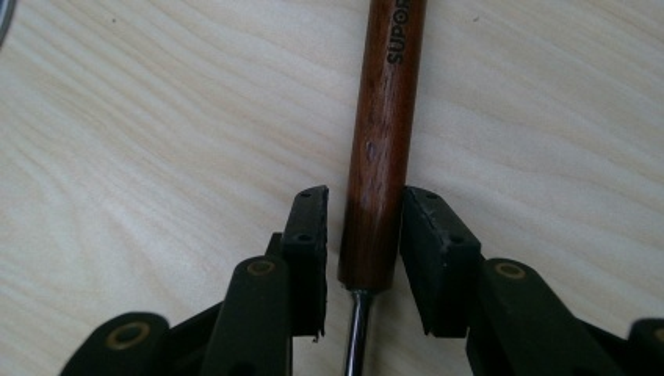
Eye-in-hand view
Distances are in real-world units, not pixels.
**Next, the distance between the point at <570, 88> and the point at <144, 190>. A rough figure will do. Write numbers in words.**
Fifteen centimetres

**Report the depth value at the point at <317, 39>. A rough figure will do. Write numbers in words.**
Twelve centimetres

**How far into the scene is the point at <198, 148>, counting from the camera? A rough figure will do. Write numbers in words.**
Twelve centimetres

**What distance separates the point at <332, 72> from the camera? A rough figure will do. Write numbers in words.**
Twelve centimetres

**how about the point at <548, 102>, is it farther than 18 centimetres from the camera
Reply YES or NO.**
NO

**Quick one: depth of the point at <144, 190>? A rough figure will do. Write numbers in words.**
Twelve centimetres

